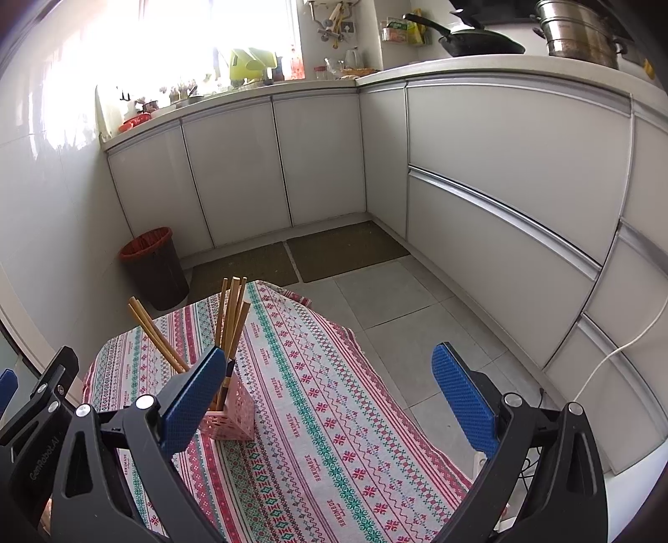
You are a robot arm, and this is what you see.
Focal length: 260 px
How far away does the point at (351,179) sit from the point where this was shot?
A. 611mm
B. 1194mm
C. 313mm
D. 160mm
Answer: B
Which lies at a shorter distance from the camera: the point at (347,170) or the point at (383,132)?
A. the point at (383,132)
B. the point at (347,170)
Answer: A
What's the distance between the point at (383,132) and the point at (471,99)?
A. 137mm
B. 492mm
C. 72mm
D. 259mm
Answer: B
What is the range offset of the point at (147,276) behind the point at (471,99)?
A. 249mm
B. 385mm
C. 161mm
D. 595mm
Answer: B
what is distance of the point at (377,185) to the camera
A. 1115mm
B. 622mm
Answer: A
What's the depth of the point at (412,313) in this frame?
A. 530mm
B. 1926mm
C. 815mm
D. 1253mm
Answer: C
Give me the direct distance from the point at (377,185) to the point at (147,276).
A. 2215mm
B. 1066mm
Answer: B
